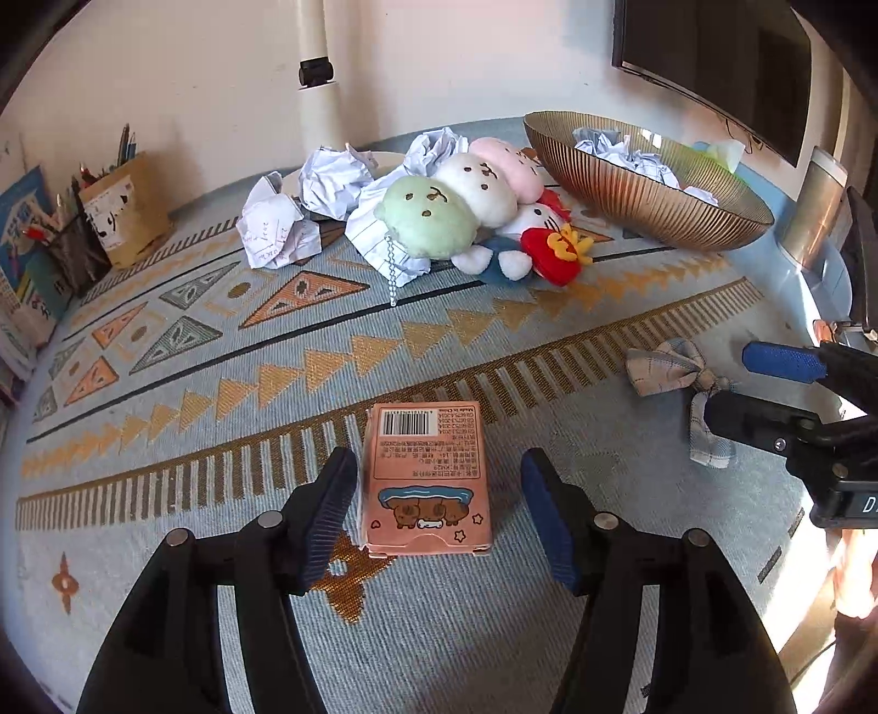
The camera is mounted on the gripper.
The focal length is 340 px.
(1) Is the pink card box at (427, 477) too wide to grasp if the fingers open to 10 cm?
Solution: no
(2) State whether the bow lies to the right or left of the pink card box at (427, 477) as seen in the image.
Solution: right
